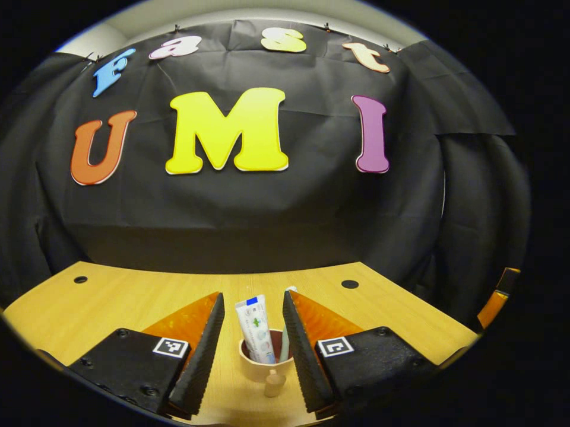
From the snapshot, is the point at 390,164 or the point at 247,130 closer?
the point at 247,130

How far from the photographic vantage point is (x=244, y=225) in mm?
487

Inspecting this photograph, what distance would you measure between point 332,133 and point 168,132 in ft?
1.531

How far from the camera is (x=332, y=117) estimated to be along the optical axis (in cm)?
49.8

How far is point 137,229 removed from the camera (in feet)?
1.352

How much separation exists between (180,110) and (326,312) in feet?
1.950

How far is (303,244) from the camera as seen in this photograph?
0.538 meters

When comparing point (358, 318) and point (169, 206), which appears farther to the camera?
point (169, 206)

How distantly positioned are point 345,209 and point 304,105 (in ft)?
1.217

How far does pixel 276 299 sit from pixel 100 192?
0.613 meters

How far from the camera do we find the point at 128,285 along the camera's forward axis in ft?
1.099

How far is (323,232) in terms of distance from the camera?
0.544m

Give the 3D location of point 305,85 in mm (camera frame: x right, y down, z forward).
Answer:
(85, -459, 474)

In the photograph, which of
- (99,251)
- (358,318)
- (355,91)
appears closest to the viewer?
(358,318)

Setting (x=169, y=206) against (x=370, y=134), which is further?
(x=370, y=134)

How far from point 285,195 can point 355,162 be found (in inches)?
9.67

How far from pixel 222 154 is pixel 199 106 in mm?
189

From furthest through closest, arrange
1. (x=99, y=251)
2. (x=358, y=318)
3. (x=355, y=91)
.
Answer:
(x=355, y=91), (x=99, y=251), (x=358, y=318)

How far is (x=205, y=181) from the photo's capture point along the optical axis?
451 mm

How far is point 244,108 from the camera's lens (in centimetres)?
44.4

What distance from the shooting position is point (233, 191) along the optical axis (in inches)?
18.49

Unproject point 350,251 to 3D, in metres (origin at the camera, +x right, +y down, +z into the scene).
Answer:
(0.213, 0.133, 0.572)

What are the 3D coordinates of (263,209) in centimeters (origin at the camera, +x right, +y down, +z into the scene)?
(-5.5, -1.2, 49.3)
